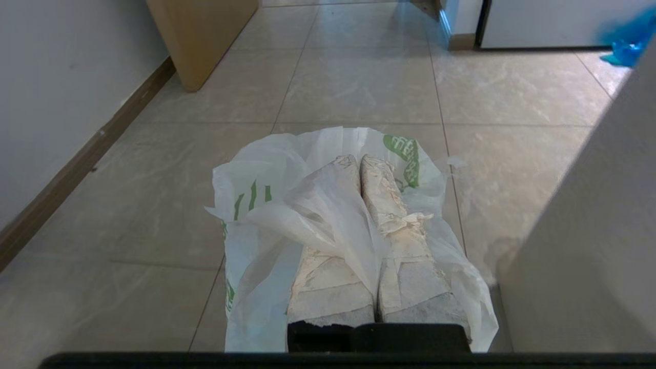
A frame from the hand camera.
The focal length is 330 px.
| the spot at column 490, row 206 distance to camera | 89.9 centimetres |
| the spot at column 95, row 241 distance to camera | 92.7 centimetres |
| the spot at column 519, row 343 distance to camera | 64.1 centimetres |
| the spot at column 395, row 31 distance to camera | 171.3 centimetres |
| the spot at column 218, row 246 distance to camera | 88.1 centimetres |
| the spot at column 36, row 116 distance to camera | 96.7 centimetres |
